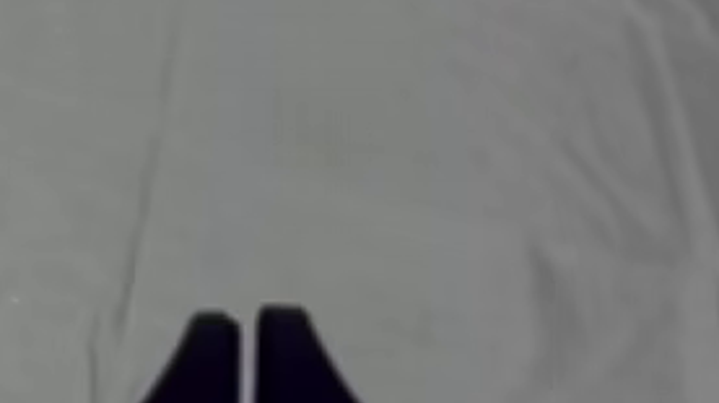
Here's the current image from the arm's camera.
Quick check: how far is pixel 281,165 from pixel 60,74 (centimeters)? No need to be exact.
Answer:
approximately 9 cm
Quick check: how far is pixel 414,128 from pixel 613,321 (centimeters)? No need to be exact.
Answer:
approximately 10 cm
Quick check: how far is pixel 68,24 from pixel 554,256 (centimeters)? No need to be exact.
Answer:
approximately 20 cm
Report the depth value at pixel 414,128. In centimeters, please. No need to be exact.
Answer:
approximately 38 cm
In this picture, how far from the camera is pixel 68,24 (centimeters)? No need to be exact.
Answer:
approximately 36 cm
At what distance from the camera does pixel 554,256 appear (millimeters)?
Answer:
approximately 364 mm
